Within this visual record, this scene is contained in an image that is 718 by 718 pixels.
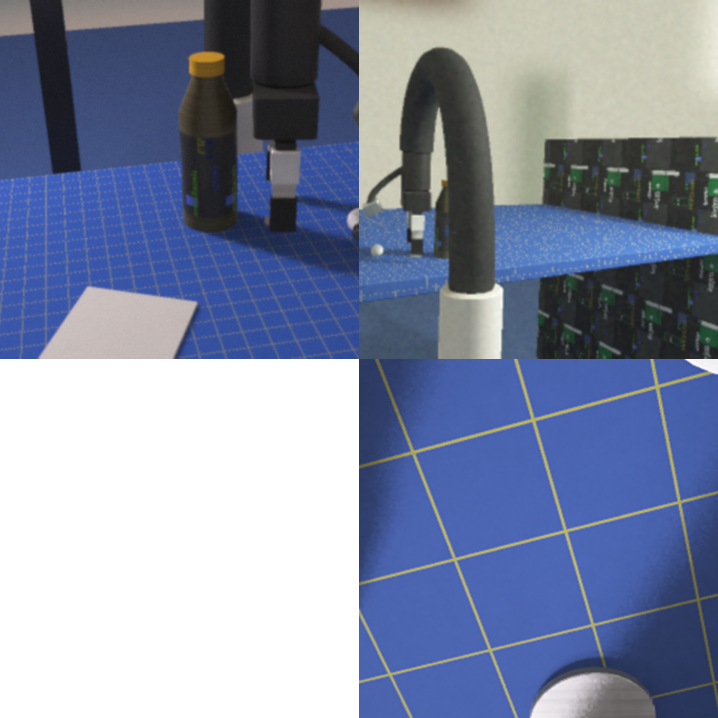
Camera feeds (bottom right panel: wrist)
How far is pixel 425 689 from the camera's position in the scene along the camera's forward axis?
11.1 cm

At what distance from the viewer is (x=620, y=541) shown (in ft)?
0.324

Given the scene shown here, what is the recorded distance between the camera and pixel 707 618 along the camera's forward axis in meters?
0.105

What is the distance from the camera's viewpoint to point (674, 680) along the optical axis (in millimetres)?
110

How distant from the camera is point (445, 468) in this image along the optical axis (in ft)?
0.308

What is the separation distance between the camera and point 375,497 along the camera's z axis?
9.6 centimetres

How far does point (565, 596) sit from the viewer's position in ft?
0.338

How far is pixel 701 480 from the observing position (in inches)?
3.72

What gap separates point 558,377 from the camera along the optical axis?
8.8 cm
